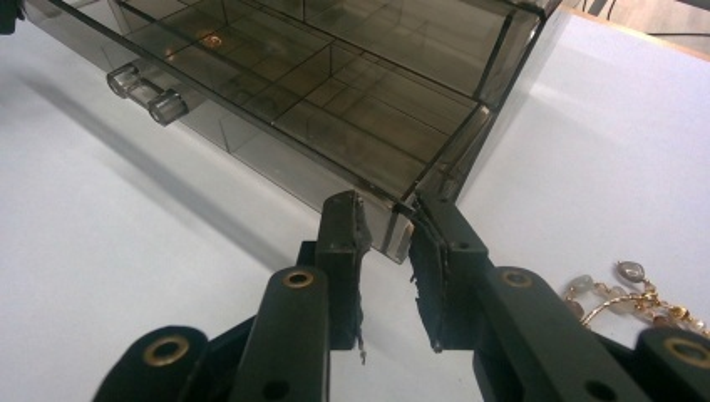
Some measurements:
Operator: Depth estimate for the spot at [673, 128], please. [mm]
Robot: Approximately 227 millimetres.
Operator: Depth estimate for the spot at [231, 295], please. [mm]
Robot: Approximately 150 millimetres.
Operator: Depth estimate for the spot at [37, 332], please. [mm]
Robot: Approximately 137 millimetres.
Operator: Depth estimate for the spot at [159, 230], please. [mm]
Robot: Approximately 165 millimetres.
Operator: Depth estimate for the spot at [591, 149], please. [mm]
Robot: Approximately 212 millimetres.
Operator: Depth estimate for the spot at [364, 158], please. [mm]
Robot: Approximately 188 millimetres.
